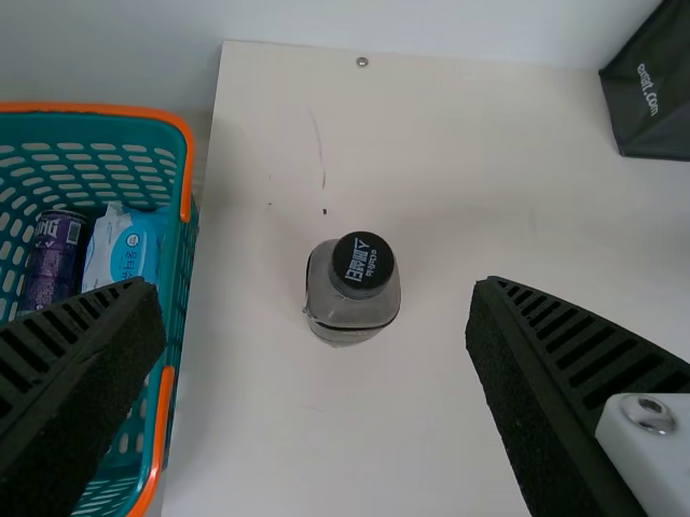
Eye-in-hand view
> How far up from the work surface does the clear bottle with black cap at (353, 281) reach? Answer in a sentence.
Its top is 16.7 centimeters up.
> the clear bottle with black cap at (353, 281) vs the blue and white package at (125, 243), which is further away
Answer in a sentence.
The blue and white package is farther.
